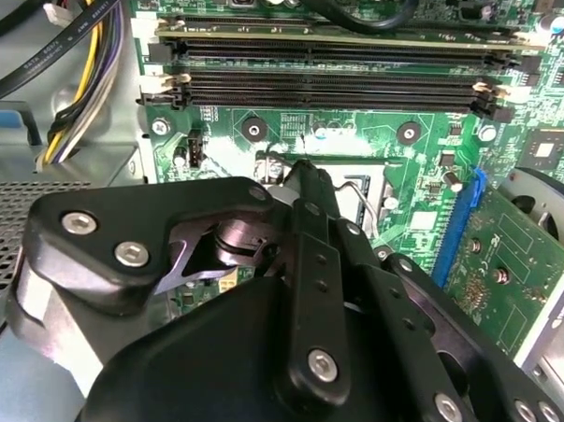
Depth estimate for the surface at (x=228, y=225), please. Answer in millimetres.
around 110 millimetres
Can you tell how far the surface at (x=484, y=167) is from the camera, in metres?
around 0.193 metres
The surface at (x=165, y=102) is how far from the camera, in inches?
around 6.3 inches
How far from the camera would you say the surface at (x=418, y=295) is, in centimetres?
around 10.9 centimetres
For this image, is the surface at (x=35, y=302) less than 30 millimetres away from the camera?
no
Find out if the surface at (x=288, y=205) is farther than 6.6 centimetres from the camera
yes
